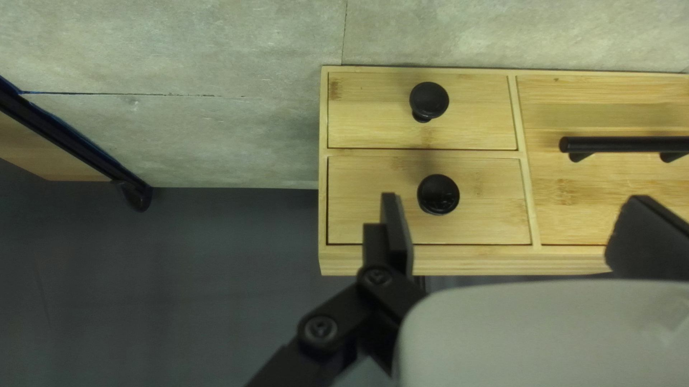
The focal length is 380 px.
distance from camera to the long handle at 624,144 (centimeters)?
Approx. 28.6 cm
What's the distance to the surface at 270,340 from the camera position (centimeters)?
Approx. 64.3 cm
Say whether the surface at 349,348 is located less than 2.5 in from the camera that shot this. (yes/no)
No
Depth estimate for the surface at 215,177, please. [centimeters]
Approx. 62.1 cm
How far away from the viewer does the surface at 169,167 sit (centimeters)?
Approx. 57.6 cm
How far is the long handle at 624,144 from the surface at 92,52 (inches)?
Approx. 16.7 in
